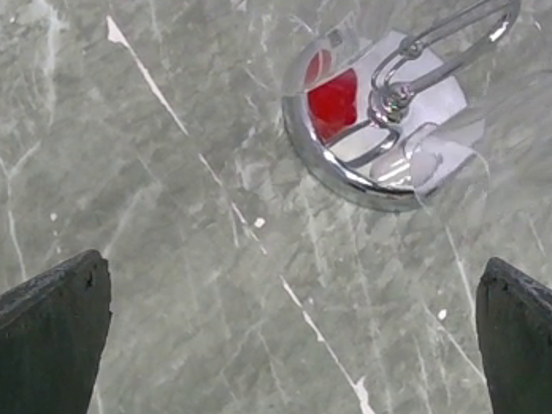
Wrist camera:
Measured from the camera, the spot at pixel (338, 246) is 47 cm away.
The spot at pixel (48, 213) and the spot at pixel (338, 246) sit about 19 cm from each other.
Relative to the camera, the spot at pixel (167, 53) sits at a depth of 48 cm.
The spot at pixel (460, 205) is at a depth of 51 cm.
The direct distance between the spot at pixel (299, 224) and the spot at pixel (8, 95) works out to 20 cm.
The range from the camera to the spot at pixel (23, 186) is 42 cm.
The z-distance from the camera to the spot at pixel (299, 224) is 47 cm.
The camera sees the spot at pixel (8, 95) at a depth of 44 cm.
